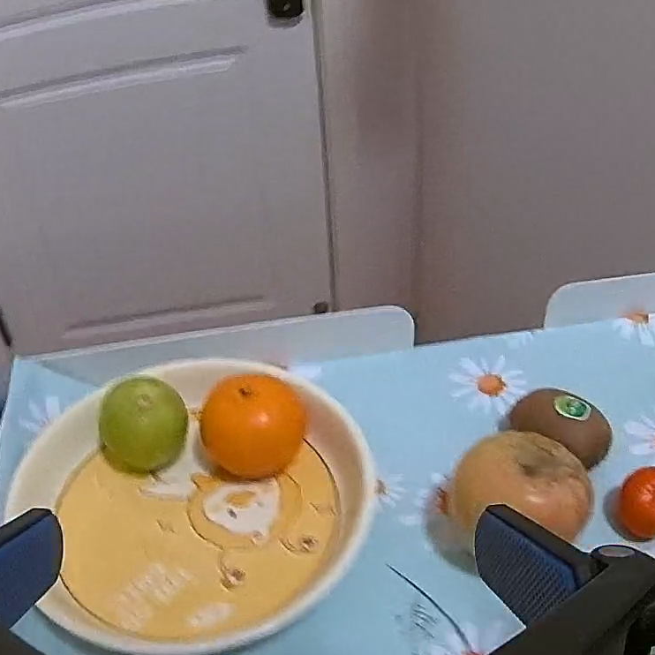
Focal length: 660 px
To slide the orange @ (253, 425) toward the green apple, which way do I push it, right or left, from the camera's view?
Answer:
left
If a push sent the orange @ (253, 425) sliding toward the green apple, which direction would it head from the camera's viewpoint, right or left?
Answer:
left
